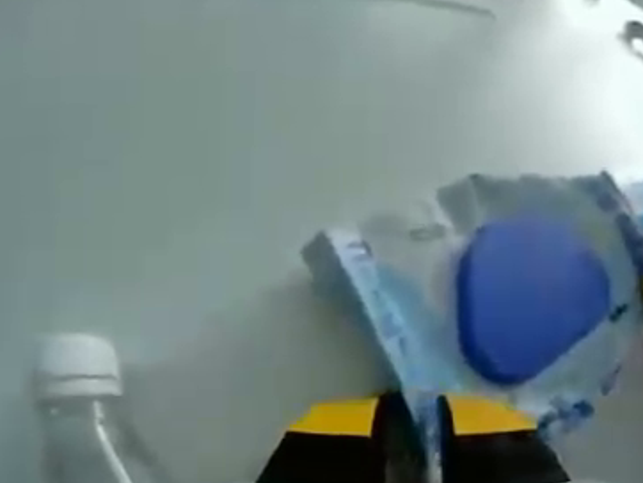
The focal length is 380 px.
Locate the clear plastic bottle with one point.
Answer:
(93, 466)

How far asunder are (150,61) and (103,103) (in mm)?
40

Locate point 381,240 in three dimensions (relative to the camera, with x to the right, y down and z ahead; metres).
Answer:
(0.024, 0.000, 0.151)

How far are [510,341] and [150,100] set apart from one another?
0.21 meters

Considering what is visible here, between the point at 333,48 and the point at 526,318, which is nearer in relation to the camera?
the point at 526,318

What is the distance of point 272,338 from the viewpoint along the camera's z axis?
0.459ft

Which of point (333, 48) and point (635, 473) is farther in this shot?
point (333, 48)

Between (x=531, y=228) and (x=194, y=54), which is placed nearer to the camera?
(x=531, y=228)

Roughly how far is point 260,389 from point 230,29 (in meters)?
0.21

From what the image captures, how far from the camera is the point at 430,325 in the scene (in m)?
0.14

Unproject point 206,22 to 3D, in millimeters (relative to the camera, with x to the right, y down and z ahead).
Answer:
(-85, -144, 215)

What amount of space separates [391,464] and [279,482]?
0.07 meters

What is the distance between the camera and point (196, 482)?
0.11 m

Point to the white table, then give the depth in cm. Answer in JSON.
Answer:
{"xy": [119, 153], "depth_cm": 16.1}

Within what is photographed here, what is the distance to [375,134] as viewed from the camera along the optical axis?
19.7 centimetres

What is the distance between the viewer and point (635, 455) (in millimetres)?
134

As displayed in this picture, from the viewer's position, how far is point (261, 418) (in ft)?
0.41

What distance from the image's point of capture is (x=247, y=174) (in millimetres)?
170

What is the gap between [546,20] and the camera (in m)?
0.37
